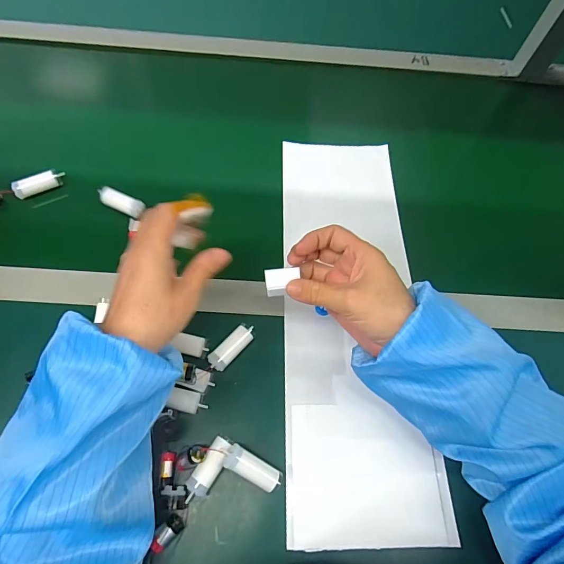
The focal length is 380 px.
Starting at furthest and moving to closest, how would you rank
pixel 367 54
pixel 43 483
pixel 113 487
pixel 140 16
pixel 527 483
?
pixel 140 16
pixel 367 54
pixel 527 483
pixel 113 487
pixel 43 483

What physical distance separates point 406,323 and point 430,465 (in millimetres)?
171

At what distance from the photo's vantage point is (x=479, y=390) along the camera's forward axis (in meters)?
0.28

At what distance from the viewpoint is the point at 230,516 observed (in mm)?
338

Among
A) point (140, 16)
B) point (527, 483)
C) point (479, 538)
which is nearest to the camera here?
point (527, 483)

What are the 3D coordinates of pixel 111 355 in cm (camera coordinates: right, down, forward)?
(-11.1, 4.8, 25.1)

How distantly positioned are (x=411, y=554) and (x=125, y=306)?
0.32 metres

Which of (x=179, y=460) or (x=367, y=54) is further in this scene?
(x=367, y=54)

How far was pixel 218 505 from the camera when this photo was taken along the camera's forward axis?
0.34m

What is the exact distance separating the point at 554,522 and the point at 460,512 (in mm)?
82

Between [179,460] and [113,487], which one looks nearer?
[113,487]

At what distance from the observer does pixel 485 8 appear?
2.371ft

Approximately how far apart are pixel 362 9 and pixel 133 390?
3.204 ft

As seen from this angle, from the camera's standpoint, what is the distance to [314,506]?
1.137 feet

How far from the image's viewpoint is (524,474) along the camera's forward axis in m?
0.29

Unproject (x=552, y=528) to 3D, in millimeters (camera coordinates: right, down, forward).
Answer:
(195, 178, 277)

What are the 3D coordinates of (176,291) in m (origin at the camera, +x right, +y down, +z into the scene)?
(-0.080, 0.007, 0.293)

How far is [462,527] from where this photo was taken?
33.8 centimetres

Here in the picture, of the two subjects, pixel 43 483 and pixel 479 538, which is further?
pixel 479 538

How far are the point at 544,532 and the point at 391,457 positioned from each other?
4.94 inches

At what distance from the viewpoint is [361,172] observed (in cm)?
54.4

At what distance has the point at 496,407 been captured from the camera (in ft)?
0.92

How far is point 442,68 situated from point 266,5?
52.2 cm
